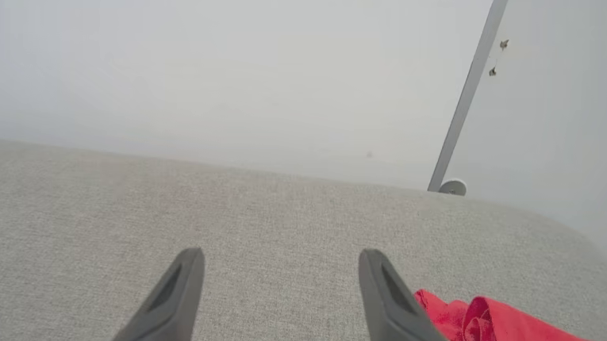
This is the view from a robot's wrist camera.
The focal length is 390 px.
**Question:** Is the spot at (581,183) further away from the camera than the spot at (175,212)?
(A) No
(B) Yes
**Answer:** (B) Yes

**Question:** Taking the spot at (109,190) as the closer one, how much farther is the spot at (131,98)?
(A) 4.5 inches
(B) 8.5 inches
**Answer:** (B) 8.5 inches

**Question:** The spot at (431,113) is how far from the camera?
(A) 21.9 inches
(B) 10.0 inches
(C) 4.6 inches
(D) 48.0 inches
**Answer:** (A) 21.9 inches

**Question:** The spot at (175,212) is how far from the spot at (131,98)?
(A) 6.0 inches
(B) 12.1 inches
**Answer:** (B) 12.1 inches

